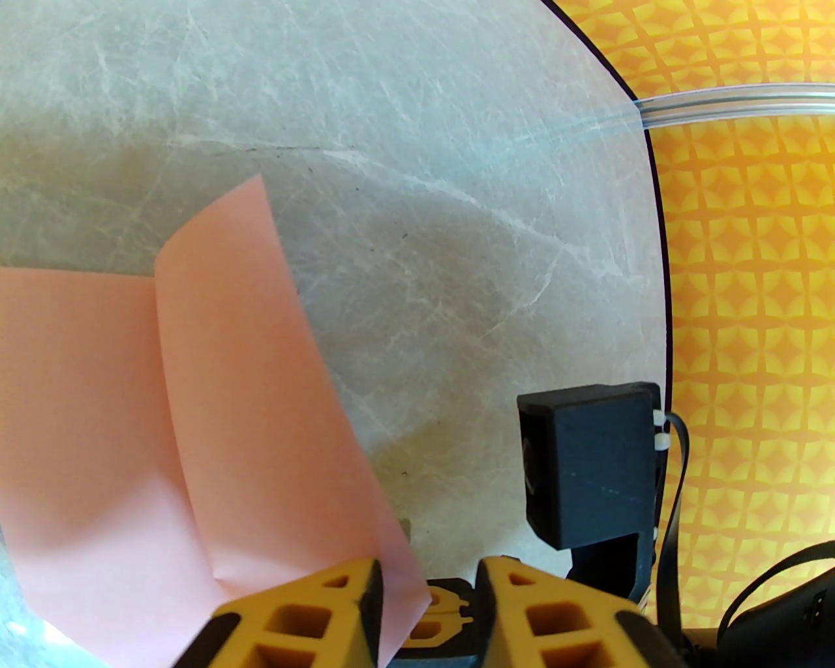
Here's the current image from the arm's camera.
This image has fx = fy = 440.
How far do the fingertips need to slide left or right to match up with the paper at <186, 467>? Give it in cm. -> Approximately 5.7 cm to the left.
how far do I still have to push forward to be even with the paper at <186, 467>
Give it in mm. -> Estimated 21 mm.
